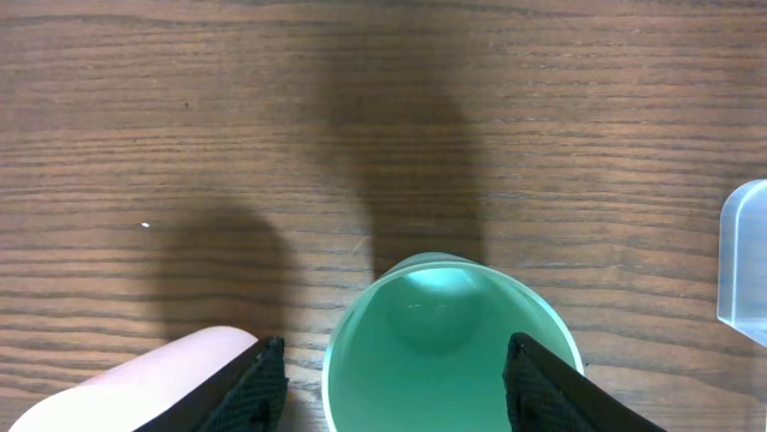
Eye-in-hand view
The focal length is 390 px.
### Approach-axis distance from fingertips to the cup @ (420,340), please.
7.7 centimetres

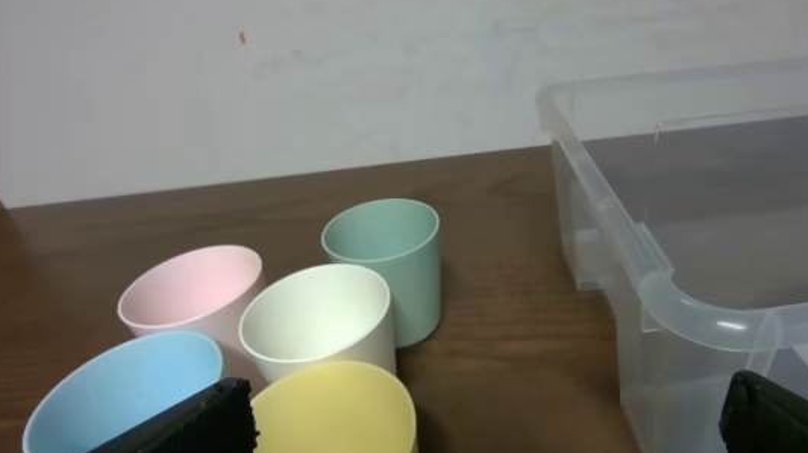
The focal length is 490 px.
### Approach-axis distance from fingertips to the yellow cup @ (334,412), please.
9.4 centimetres

